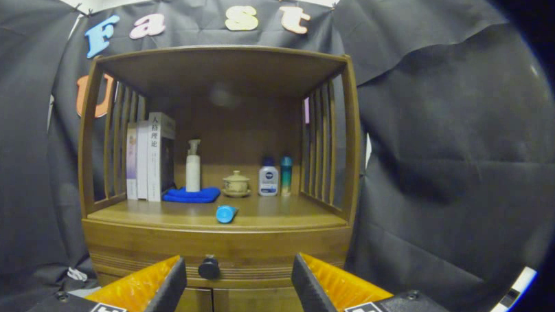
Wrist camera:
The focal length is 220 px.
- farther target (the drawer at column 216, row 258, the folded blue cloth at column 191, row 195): The folded blue cloth
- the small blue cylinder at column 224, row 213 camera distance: 38.9 cm
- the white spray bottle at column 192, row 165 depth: 64.6 cm
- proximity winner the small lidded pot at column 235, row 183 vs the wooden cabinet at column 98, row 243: The wooden cabinet
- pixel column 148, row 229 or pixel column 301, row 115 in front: Pixel column 148, row 229
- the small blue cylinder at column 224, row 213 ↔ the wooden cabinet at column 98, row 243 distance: 28.2 cm
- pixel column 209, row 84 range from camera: 59.8 cm
